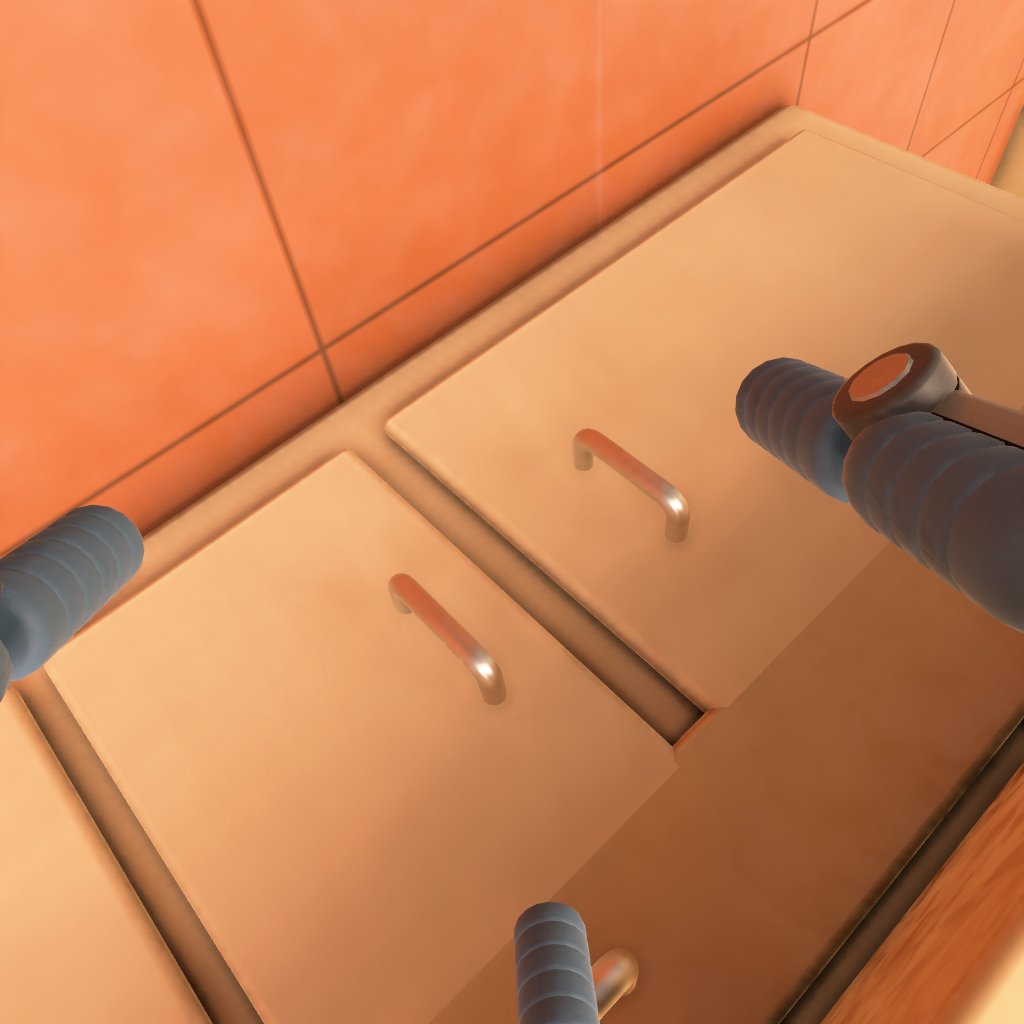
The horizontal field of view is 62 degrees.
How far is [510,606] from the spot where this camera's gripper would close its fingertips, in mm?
374

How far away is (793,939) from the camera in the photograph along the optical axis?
0.416m

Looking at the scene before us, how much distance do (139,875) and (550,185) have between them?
58.6cm

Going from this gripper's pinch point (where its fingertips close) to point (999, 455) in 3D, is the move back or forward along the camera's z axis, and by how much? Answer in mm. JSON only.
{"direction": "back", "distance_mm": 81}

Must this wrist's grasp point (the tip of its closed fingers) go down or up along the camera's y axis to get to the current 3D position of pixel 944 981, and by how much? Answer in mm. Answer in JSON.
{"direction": "down", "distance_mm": 112}

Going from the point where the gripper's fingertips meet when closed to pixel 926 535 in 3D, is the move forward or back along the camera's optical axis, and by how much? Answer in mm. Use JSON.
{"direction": "back", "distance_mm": 77}

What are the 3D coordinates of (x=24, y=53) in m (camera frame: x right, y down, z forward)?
(-0.233, -0.219, 0.404)

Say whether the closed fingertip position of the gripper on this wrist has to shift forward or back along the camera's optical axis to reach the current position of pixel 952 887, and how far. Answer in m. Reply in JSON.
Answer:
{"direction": "forward", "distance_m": 0.196}

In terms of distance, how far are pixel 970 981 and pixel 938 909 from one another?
0.135 metres

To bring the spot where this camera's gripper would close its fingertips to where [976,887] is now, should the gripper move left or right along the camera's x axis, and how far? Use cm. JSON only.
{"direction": "right", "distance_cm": 17.8}

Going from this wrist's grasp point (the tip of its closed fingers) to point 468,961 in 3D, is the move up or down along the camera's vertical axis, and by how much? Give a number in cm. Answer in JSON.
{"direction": "down", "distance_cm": 19.8}

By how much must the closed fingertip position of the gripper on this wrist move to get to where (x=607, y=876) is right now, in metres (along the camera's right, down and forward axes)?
(0.056, 0.164, 0.275)

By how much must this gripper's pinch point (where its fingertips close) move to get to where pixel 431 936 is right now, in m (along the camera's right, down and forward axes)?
(-0.034, 0.190, 0.266)

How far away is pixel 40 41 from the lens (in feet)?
1.331

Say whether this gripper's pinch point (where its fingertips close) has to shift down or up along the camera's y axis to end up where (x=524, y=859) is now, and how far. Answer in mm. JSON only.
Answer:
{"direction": "down", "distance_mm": 158}

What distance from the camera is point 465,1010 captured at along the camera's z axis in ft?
1.346

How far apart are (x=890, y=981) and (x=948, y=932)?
43 millimetres

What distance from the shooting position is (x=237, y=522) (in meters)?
0.599

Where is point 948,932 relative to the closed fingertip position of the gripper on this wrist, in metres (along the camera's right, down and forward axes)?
(0.159, 0.122, 0.132)

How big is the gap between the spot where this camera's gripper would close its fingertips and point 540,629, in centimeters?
36.6
